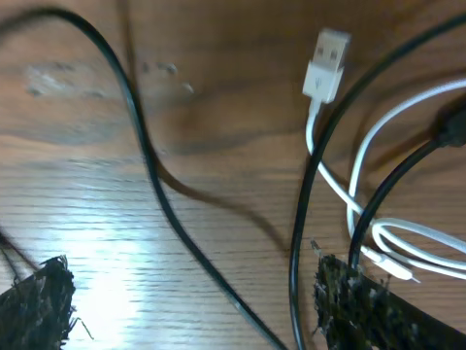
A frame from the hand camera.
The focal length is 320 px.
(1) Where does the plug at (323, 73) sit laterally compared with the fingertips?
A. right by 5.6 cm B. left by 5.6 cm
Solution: A
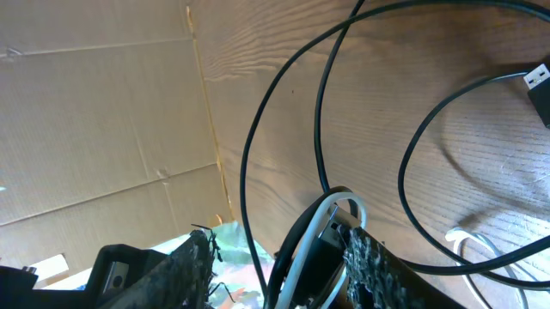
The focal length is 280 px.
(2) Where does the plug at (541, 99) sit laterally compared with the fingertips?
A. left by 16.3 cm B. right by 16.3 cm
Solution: B
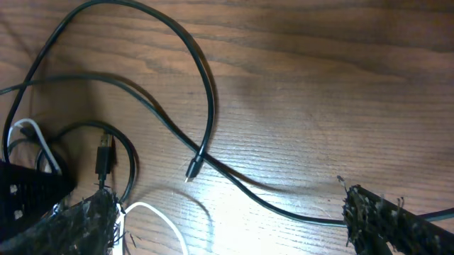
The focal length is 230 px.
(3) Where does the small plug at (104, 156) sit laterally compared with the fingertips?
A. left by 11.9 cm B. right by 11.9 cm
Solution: A
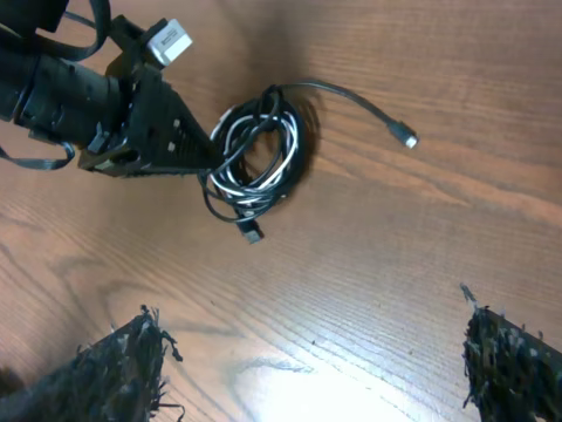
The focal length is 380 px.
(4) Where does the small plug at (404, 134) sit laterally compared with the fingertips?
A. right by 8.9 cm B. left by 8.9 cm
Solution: A
